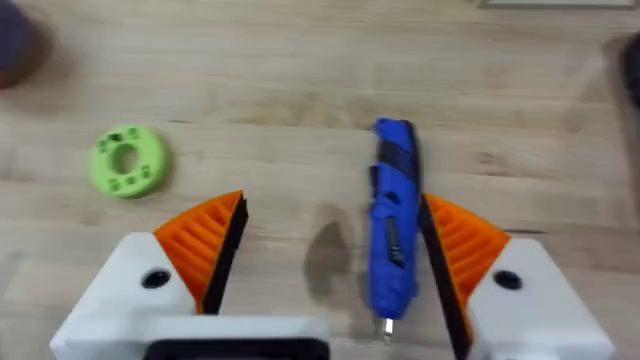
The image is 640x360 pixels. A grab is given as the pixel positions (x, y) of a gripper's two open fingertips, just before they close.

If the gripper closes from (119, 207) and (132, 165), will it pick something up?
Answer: Yes

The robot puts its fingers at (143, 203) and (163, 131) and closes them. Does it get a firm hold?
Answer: Yes

